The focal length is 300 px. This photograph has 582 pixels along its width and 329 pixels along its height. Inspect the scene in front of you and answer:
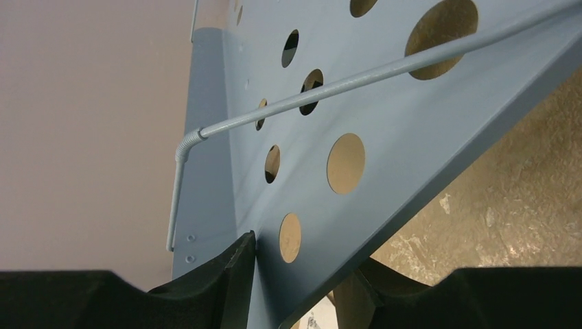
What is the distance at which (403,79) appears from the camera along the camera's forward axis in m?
0.09

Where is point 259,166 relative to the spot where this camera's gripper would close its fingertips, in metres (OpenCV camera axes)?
(-0.018, -0.037, 0.022)

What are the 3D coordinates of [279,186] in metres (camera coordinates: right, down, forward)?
(-0.008, 0.009, 0.142)

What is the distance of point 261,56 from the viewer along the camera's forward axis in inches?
7.87

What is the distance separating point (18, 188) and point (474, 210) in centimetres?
66.6

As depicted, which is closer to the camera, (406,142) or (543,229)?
(406,142)

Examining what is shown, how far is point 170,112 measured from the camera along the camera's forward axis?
51.2 cm

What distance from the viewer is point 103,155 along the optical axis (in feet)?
1.72

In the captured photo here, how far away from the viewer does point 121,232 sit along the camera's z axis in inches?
28.27

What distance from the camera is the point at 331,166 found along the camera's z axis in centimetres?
10.9

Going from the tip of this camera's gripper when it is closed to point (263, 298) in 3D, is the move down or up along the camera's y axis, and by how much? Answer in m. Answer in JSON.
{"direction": "down", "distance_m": 0.022}

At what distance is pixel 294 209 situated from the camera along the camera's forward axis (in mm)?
125

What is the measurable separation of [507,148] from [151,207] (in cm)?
70.3

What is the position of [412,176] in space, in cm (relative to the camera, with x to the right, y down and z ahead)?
(3.0, 0.2, 7.7)

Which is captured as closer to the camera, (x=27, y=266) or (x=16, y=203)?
(x=16, y=203)

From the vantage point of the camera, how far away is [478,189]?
179mm

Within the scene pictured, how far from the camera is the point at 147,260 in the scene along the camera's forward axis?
0.87 meters

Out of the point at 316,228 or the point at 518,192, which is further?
the point at 518,192

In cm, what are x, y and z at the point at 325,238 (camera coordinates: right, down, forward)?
(1.0, 2.4, 10.3)

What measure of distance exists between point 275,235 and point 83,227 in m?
0.69

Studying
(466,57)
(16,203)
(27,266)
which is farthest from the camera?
(27,266)

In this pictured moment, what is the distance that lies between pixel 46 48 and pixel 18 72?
5.1cm

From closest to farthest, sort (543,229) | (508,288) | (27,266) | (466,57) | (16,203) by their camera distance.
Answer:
(508,288), (466,57), (543,229), (16,203), (27,266)

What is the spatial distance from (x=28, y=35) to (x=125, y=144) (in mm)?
213

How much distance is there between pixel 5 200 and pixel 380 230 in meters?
0.68

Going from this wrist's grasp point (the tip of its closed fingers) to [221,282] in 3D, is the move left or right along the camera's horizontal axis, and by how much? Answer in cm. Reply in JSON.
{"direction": "left", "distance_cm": 1.8}

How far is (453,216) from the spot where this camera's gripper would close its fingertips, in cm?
11.5
